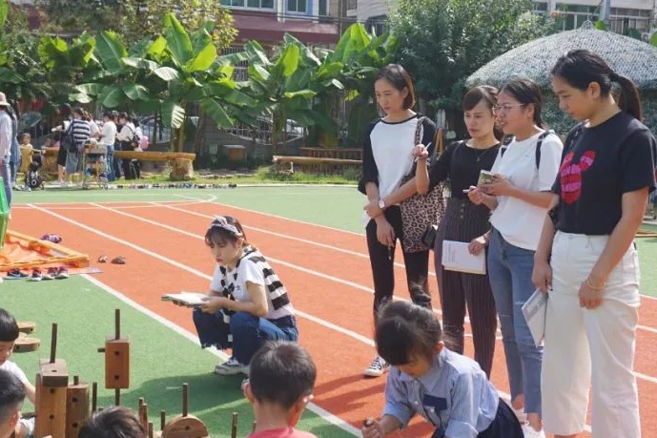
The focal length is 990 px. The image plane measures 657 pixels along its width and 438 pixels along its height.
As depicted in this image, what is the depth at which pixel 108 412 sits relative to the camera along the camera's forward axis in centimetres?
336

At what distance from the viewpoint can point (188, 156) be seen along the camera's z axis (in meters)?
26.5

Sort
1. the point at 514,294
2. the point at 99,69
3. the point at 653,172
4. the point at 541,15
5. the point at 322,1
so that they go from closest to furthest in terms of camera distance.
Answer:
the point at 653,172
the point at 514,294
the point at 99,69
the point at 541,15
the point at 322,1

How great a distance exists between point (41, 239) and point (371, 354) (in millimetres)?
6558

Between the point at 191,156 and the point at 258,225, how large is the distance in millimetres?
10709

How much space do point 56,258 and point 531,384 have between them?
7275 mm

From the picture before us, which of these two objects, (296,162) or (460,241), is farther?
(296,162)

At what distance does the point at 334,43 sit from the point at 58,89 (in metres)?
23.4

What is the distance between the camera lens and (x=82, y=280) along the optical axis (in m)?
10.6

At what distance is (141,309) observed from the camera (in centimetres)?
916

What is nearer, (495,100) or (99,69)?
(495,100)

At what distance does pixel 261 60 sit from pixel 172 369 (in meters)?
24.5

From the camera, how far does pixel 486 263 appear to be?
584cm

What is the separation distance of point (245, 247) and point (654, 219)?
49.0ft

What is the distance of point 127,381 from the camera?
5.07m

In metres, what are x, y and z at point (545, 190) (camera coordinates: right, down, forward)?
(1.16, -0.15, 5.39)

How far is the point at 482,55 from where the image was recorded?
31.2 m

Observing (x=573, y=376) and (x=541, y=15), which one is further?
(x=541, y=15)

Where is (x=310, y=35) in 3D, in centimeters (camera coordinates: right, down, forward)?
(-88, -876, 4771)

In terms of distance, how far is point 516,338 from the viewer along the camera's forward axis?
548 cm

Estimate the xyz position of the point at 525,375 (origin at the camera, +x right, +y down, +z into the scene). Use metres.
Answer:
(1.08, 0.86, 5.49)

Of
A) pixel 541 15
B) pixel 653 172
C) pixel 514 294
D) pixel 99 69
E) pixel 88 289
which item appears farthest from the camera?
pixel 541 15

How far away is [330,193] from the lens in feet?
79.9
